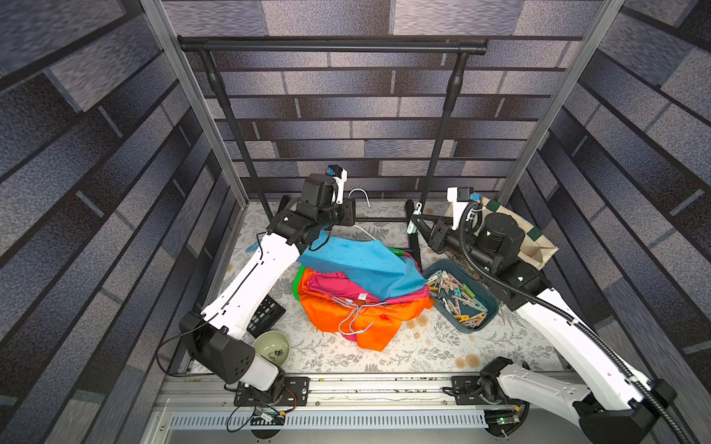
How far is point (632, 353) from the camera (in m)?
0.668
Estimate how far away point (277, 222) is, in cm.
51.6
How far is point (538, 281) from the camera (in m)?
0.484
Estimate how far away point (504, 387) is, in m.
0.627
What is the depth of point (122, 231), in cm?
62.5
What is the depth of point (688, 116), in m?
0.546
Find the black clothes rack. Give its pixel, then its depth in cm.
(460, 50), 57.0 cm
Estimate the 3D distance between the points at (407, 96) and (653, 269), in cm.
80.5
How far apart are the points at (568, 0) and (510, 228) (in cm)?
71.8
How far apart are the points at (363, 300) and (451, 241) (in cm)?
40.1
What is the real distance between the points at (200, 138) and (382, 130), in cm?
65.3
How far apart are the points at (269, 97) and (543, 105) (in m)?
0.947
